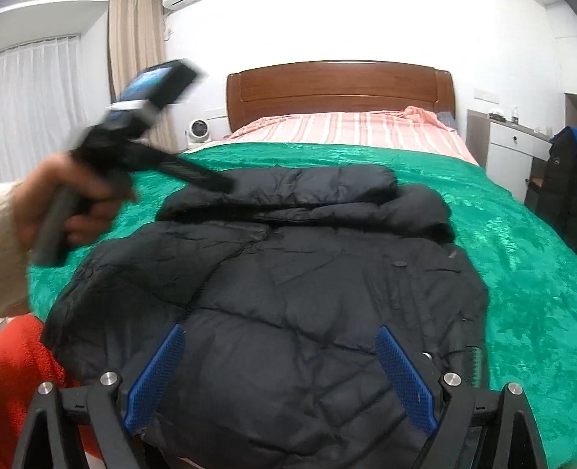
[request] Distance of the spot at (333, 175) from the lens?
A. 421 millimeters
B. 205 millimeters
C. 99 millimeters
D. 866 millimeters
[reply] A. 421 millimeters
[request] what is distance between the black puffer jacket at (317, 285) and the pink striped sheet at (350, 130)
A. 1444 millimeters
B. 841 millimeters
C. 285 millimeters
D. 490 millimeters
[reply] A. 1444 millimeters
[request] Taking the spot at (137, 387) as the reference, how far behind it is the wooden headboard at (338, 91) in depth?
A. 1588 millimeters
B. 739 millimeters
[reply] A. 1588 millimeters
